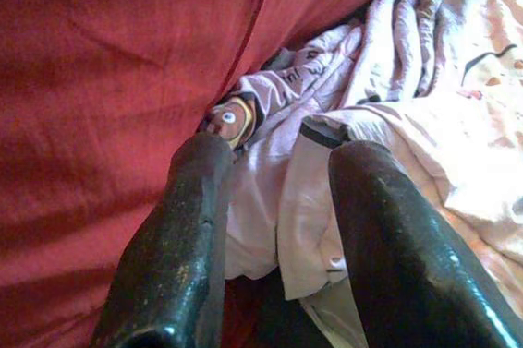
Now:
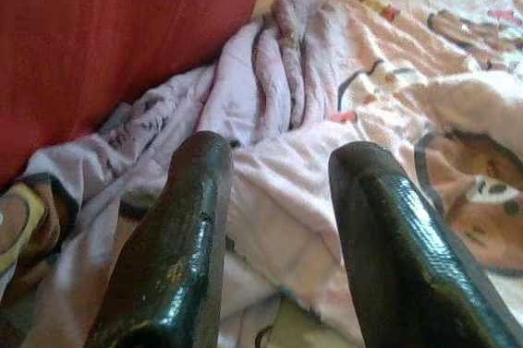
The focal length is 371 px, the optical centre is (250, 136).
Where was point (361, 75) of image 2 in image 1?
[490, 56]
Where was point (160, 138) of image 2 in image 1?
[319, 82]
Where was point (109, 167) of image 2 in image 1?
[284, 97]
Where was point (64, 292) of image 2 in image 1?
[253, 173]
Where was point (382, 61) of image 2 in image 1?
[515, 46]
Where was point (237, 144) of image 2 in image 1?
[377, 99]
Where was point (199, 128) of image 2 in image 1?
[350, 81]
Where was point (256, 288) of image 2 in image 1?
hidden
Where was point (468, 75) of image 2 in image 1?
out of view
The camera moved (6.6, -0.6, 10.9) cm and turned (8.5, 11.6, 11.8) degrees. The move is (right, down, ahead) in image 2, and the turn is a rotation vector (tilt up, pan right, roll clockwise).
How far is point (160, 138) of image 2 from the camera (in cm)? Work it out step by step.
Match in image 1: (319, 82)
Lens distortion: small
Corrected for the turn = (319, 82) rotated by (-8.5, -11.6, -11.8) degrees = (237, 133)
Parallax in x = 237 − 160 = 77 px
Pixels from centre = 237 − 250 = -13 px
Depth = (focal length × move right − pixels from centre × move ahead) / parallax = (371 × 6.6 − (-13) × 10.9) / 77 = (2448.6 − (-141.7)) / 77 = 2590.3 / 77 = 33.6 cm
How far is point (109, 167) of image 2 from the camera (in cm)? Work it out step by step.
Match in image 1: (284, 97)
Lens distortion: small
Corrected for the turn = (284, 97) rotated by (-8.5, -11.6, -11.8) degrees = (206, 154)
Parallax in x = 206 − 109 = 97 px
Pixels from centre = 206 − 250 = -44 px
Depth = (focal length × move right − pixels from centre × move ahead) / parallax = (371 × 6.6 − (-44) × 10.9) / 97 = (2448.6 − (-479.6)) / 97 = 2928.2 / 97 = 30.2 cm
